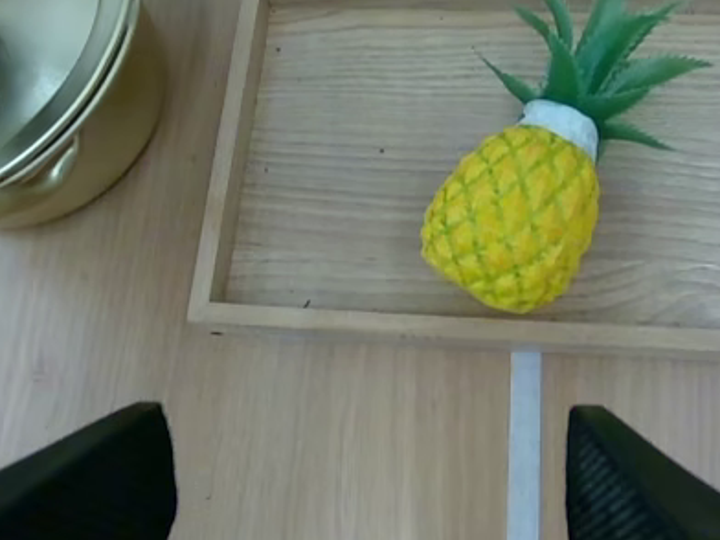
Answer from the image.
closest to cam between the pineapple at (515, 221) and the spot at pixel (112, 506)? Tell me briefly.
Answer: Closer: the spot at pixel (112, 506)
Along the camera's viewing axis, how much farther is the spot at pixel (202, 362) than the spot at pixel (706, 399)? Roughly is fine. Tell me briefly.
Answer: Roughly 4 centimeters.
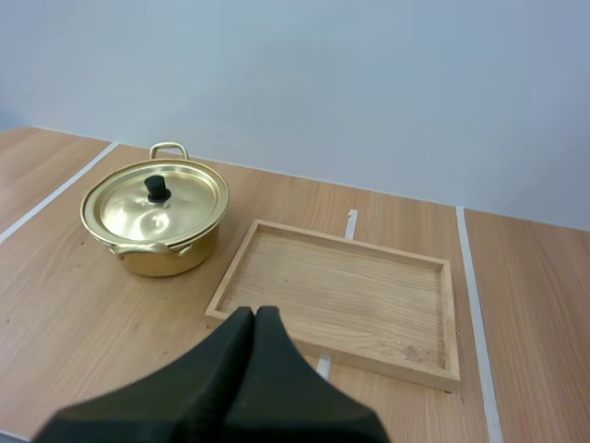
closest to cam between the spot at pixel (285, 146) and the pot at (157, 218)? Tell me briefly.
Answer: Closer: the pot at (157, 218)
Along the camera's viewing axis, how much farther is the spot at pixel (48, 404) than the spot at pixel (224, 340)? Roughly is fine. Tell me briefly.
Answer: Roughly 23 centimeters.
